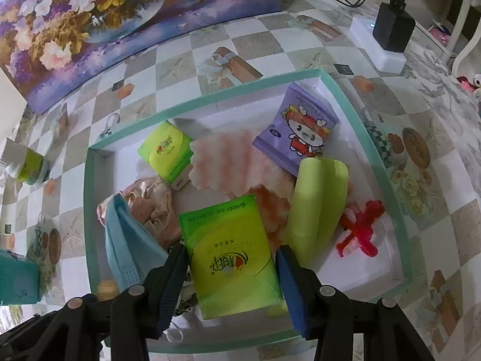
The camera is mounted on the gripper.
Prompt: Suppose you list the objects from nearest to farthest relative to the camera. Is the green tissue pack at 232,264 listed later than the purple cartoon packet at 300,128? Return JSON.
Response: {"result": "no"}

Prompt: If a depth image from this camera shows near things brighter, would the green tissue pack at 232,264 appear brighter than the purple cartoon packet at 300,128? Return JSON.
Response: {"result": "yes"}

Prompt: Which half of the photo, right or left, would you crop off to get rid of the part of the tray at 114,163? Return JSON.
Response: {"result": "left"}

